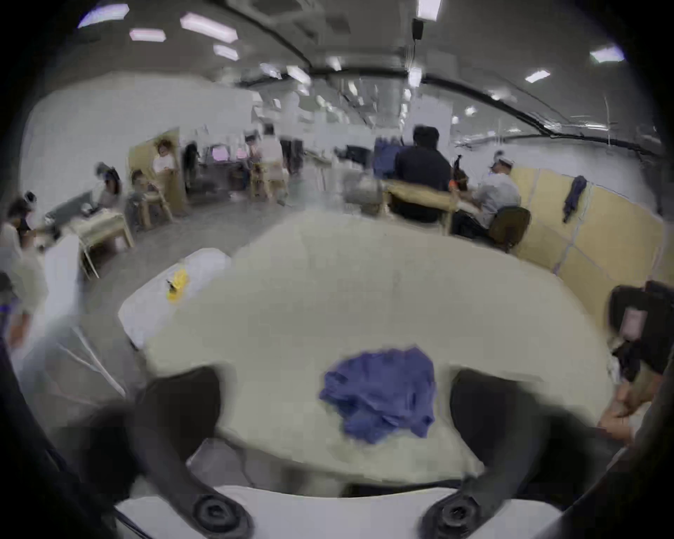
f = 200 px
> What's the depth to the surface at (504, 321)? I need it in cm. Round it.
Maybe 51 cm.
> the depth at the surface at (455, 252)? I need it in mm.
It's 903 mm away.
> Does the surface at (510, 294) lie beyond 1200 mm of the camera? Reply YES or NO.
NO
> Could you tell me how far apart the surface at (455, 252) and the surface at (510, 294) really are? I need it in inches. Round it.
Estimated: 14 in.
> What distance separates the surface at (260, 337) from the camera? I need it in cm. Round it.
It's about 41 cm away.
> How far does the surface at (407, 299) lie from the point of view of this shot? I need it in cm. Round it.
57 cm, roughly.
